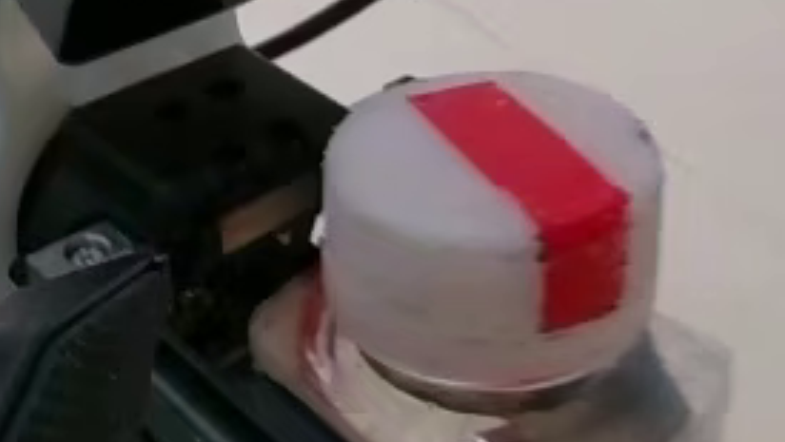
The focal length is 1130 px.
gripper opening for the cap located at column 495, row 201 - 3.5 centimetres
measured depth of the bottle - 11.5 centimetres
